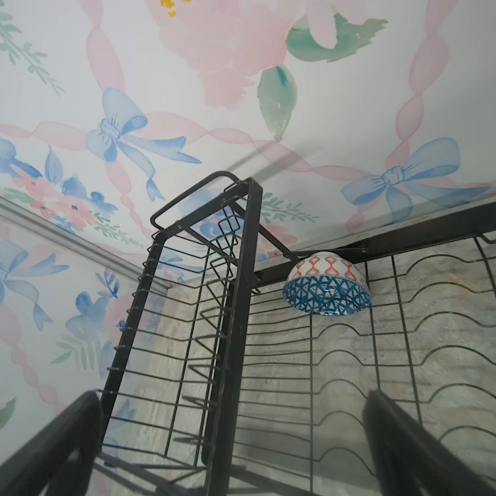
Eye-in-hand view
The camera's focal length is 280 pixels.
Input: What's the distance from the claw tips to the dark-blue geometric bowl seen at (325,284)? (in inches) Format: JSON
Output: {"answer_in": 11.0}
